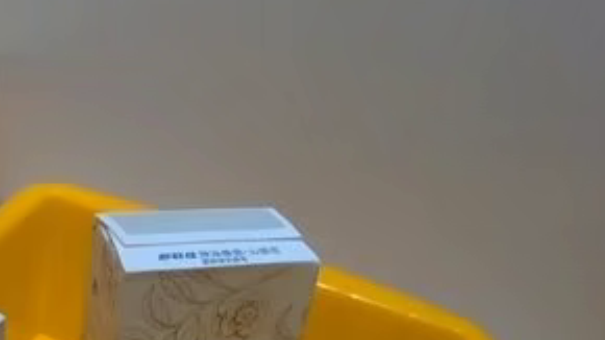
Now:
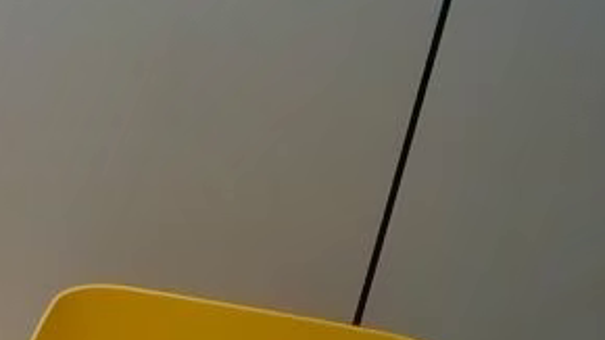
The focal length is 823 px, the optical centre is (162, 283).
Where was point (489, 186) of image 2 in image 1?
out of view
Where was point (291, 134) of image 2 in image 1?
out of view
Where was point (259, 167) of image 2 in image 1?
out of view
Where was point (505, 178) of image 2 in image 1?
out of view
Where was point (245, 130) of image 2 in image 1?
out of view
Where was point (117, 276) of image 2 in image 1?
out of view
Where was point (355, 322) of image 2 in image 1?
out of view
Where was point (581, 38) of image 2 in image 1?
out of view
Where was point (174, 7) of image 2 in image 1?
out of view
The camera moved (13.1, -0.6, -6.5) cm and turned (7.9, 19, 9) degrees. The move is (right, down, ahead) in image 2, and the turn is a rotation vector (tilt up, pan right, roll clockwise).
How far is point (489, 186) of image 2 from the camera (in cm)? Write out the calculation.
In image 1: out of view, so can't triangulate
Depth: about 42.0 cm
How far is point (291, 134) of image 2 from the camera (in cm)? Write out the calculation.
In image 1: out of view, so can't triangulate
Depth: about 41.0 cm
